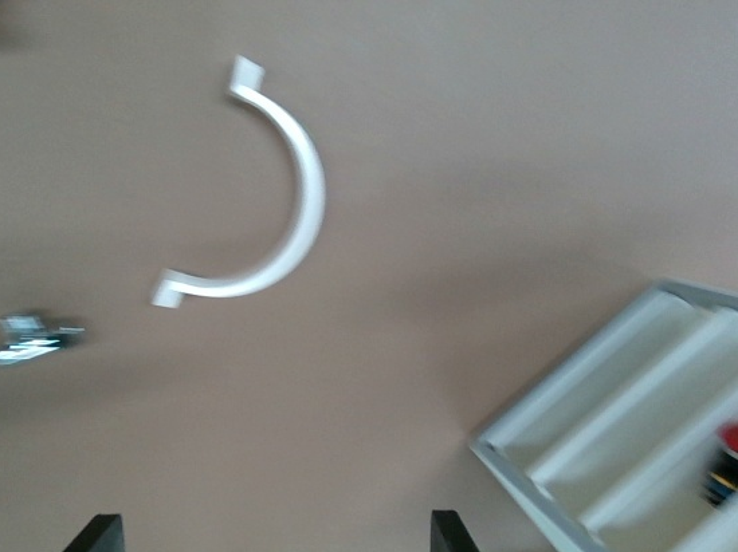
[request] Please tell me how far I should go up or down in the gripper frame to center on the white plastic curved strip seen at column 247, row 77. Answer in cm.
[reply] up by 22.6 cm
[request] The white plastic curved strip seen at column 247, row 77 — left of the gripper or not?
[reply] yes
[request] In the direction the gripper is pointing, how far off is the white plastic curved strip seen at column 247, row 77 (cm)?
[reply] roughly 23.4 cm
